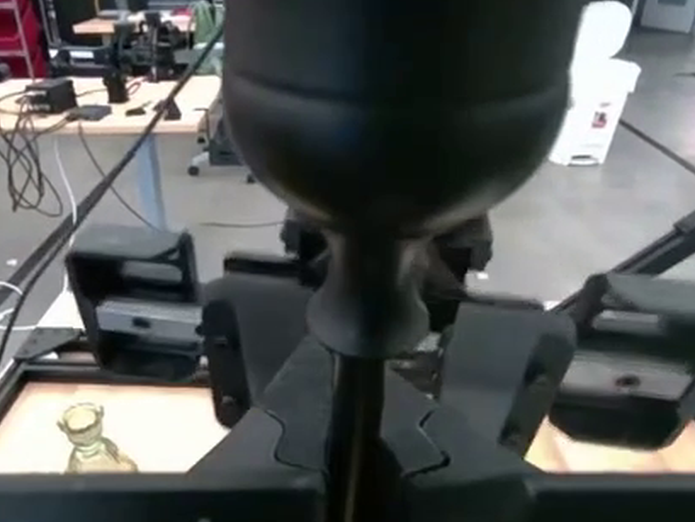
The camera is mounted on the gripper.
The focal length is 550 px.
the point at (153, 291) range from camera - 16.6 centimeters
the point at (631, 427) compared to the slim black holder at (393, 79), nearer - the slim black holder at (393, 79)
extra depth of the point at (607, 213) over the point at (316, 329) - 307.3 centimeters
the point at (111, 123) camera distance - 179.1 centimeters
